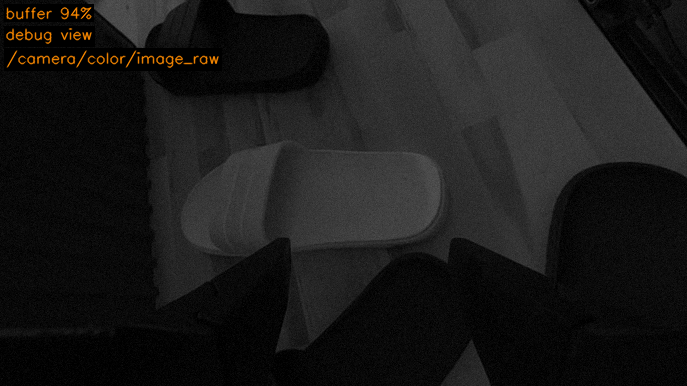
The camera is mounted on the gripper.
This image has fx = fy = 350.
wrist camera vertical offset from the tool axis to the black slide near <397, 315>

It's 11.7 centimetres down.

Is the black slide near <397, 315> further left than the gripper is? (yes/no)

No.

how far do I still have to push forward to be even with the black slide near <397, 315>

11.6 centimetres forward.

